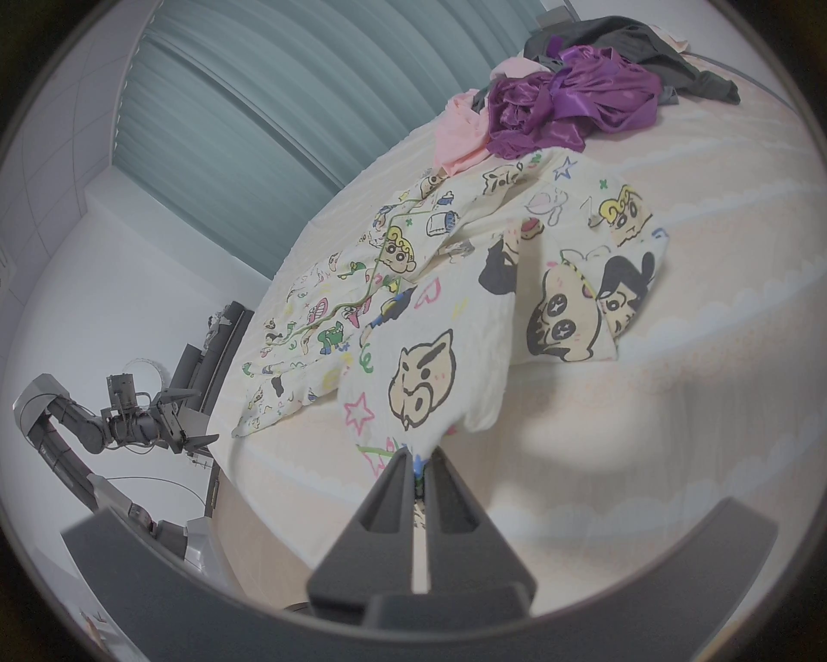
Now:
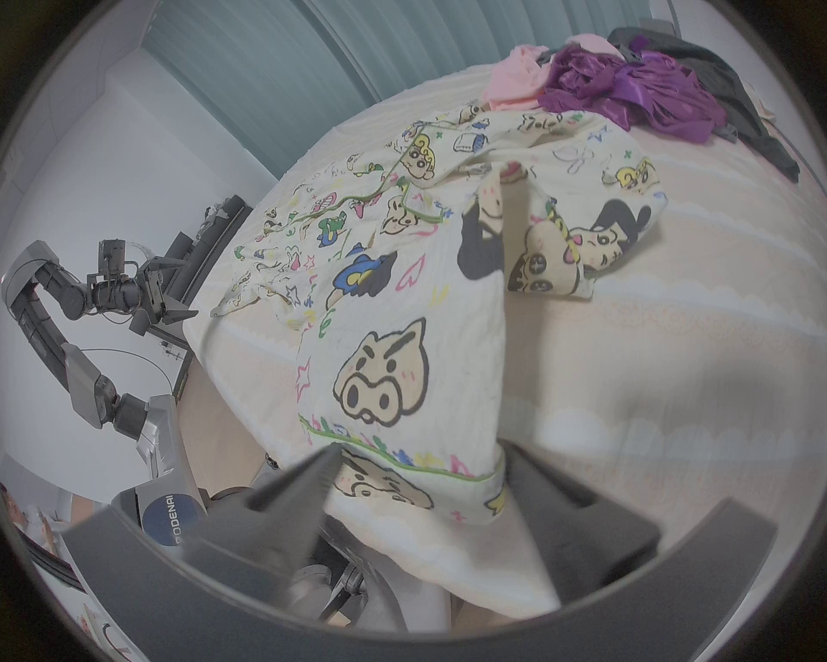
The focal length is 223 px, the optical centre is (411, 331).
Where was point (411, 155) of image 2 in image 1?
[388, 251]
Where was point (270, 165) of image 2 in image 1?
[259, 267]
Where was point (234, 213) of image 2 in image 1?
[235, 318]
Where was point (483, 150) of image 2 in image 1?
[457, 227]
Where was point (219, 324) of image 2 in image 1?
[243, 446]
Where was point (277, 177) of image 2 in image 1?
[269, 278]
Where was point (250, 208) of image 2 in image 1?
[250, 312]
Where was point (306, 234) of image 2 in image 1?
[308, 348]
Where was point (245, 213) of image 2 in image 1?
[247, 317]
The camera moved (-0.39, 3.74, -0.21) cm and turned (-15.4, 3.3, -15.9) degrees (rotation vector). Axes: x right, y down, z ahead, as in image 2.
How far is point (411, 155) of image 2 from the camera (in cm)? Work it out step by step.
Match in image 1: (388, 251)
Lens distortion: too large to triangulate
Depth by eye ~ 19.4 cm
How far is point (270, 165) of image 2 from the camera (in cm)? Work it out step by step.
Match in image 1: (259, 267)
Lens distortion: too large to triangulate
Depth by eye ~ 171.6 cm
